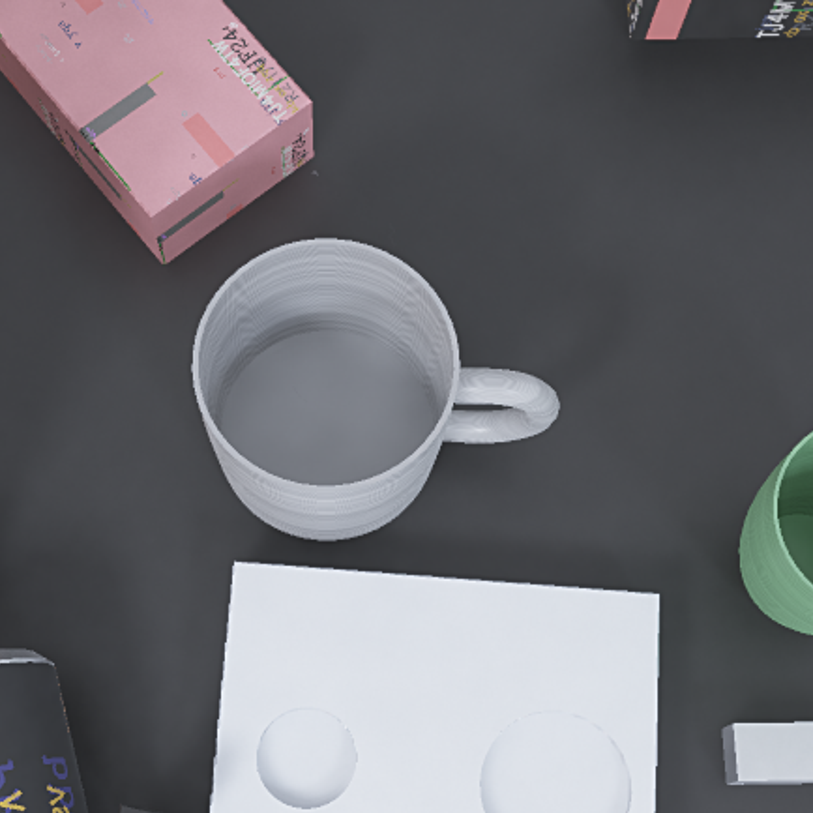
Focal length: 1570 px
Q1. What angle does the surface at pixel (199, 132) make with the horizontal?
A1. about 0°

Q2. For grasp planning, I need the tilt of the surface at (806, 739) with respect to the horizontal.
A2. about 0°

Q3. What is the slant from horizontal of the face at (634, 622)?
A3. about 0°

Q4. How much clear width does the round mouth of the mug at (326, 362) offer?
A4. about 7 centimeters

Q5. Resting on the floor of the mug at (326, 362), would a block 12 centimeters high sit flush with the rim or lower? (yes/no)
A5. no

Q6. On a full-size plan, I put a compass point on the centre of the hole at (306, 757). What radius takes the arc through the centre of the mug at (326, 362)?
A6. about 10 centimeters

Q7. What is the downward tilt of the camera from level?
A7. about 72°

